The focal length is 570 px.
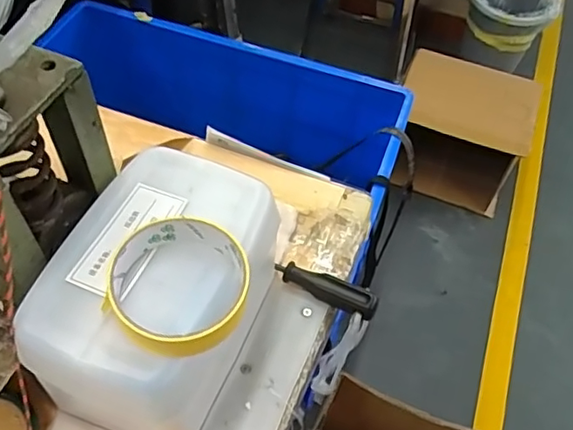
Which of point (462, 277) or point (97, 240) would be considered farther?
point (462, 277)

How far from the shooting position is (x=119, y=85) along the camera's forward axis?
1.458 m

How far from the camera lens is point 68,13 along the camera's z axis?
1313 mm

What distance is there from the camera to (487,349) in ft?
4.583

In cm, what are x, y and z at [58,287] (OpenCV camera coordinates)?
(-14.3, 4.6, 35.6)

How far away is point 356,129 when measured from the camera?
1.317 m

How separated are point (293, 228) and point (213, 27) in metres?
1.481

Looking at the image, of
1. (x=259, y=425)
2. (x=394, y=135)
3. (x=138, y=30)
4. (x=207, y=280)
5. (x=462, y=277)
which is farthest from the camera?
(x=462, y=277)

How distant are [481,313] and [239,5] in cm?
166.7

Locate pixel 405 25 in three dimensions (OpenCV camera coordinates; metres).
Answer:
(0.346, -0.552, 1.654)

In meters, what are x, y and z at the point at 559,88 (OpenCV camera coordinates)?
(0.931, -0.432, 1.935)

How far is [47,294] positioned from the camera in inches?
13.91

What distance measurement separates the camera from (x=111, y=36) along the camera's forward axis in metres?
1.358

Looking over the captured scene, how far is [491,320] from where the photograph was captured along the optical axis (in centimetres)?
143.7

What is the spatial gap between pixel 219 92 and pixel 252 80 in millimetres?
102

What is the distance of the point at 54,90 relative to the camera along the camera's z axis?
0.328 metres

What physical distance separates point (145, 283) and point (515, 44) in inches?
67.55

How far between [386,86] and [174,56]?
53.4cm

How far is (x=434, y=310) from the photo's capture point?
1.451m

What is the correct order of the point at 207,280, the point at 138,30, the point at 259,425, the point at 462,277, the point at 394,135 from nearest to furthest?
the point at 207,280
the point at 259,425
the point at 394,135
the point at 138,30
the point at 462,277

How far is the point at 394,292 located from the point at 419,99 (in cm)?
52.9

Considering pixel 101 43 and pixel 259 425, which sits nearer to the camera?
pixel 259 425
